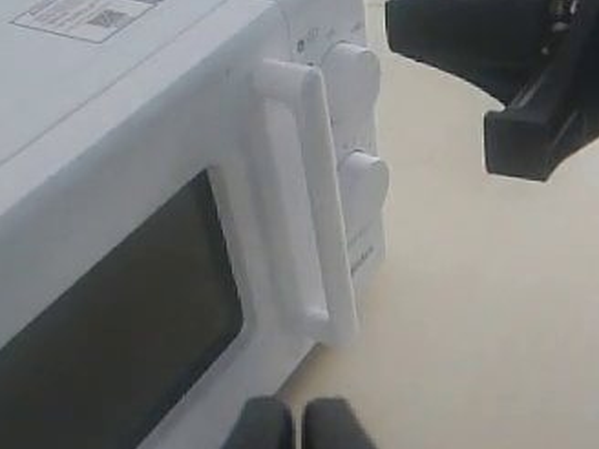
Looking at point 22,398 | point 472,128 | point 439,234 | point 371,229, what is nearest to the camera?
point 22,398

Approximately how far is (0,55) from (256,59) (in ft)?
0.425

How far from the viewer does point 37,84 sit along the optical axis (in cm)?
43.3

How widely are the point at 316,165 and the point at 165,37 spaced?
9.8cm

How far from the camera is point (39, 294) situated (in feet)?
1.248

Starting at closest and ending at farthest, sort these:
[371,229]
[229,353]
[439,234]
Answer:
[229,353], [371,229], [439,234]

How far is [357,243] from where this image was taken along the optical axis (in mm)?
604

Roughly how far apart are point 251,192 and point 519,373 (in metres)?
0.222

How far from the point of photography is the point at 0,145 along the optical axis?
1.297 ft

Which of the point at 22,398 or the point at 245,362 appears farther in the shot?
the point at 245,362

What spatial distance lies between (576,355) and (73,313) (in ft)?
1.100

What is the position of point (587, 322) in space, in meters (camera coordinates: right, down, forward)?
(0.193, 0.066, 0.602)

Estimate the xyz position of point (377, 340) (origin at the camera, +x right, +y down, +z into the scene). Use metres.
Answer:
(0.054, 0.081, 0.619)

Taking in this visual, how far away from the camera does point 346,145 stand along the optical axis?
1.813 ft

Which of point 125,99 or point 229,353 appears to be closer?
point 125,99

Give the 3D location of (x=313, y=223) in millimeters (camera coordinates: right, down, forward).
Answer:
(7, 0, 483)

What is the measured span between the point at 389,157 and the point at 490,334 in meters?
0.230

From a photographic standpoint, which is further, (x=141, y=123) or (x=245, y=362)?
(x=245, y=362)

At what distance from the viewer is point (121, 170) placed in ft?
1.325

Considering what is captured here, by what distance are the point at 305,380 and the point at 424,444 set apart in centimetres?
9.6

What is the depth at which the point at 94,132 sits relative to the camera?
39.4 centimetres

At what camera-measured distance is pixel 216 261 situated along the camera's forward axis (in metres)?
0.485

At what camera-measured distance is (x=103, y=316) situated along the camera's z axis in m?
0.421
